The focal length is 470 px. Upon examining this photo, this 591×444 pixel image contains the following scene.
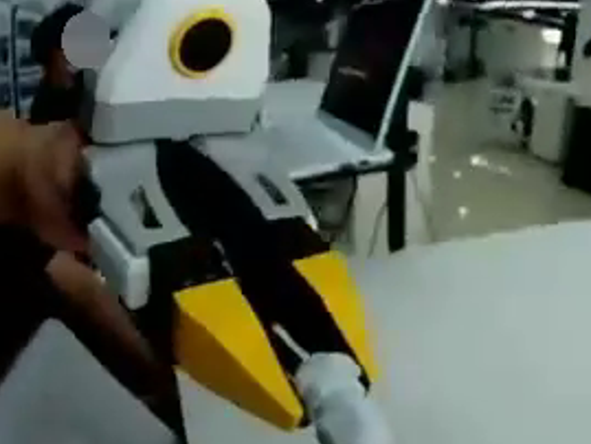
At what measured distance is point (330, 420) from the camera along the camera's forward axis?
0.115m

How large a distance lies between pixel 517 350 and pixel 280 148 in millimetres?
467

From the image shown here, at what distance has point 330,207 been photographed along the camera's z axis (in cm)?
257.9

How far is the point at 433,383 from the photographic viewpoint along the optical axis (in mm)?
413

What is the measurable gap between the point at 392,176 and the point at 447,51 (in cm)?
518.1

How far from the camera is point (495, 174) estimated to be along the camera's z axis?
3613mm

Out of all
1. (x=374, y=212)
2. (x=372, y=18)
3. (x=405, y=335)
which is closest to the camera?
(x=405, y=335)

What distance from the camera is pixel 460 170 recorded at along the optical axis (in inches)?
147.78

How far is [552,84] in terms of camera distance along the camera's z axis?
12.358 ft

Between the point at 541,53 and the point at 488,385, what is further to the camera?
the point at 541,53

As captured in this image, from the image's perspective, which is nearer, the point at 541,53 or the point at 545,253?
the point at 545,253

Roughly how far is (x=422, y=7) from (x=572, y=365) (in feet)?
1.590

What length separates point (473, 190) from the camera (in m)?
3.272

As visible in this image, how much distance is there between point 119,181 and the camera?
0.527 ft

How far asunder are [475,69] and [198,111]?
5744 millimetres

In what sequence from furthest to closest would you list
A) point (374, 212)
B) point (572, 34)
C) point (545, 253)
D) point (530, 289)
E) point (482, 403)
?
point (572, 34) → point (374, 212) → point (545, 253) → point (530, 289) → point (482, 403)

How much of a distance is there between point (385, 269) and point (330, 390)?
0.530 metres

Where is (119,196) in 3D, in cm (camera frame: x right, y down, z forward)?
(-6.2, -1.2, 15.5)

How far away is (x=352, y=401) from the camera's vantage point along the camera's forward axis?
0.383ft

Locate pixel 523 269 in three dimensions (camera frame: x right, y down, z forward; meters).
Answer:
(0.325, 0.061, 0.608)

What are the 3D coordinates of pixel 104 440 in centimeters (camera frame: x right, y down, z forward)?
(-16.0, 14.7, 31.3)

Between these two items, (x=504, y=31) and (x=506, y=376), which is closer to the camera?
(x=506, y=376)

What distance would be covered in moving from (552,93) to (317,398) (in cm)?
436.6
